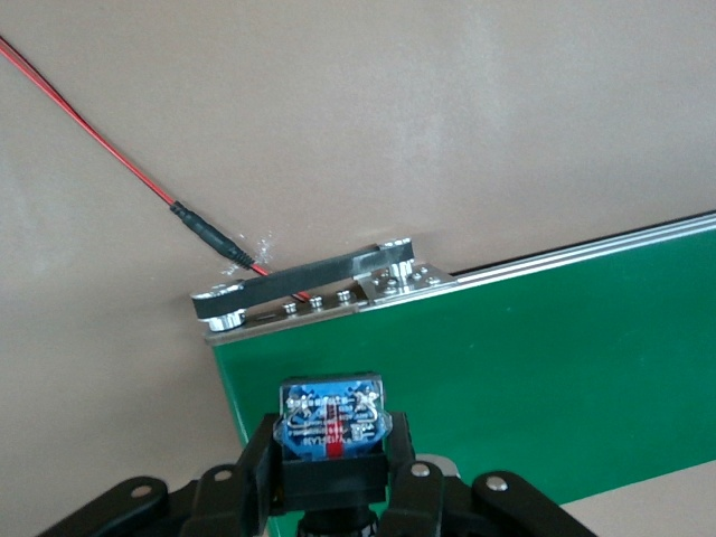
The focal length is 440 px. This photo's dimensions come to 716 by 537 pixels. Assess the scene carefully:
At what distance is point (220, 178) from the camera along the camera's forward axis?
268 millimetres

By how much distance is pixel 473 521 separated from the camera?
0.104m

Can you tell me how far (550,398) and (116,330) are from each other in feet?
0.887

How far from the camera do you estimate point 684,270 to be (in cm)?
24.4

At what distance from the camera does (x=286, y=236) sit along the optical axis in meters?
0.281

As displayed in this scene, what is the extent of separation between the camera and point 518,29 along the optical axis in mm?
276

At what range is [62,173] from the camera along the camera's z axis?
0.839 ft

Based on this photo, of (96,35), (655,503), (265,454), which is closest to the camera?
(265,454)

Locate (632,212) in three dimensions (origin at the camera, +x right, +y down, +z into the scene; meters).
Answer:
(0.196, -0.044, 0.311)

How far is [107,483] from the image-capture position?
295 mm

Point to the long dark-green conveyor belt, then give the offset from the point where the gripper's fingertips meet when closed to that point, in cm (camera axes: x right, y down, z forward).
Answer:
[537,370], offset (11.0, -0.7, 8.0)

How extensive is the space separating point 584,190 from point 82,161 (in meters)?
0.327

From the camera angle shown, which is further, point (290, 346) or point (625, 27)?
point (625, 27)

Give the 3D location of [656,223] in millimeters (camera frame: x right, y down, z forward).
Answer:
(216, -37, 315)

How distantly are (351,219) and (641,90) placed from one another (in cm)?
21.8

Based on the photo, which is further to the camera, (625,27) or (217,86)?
(625,27)

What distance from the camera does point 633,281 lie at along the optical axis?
24.2 cm

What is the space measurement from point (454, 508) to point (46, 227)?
27.7 centimetres
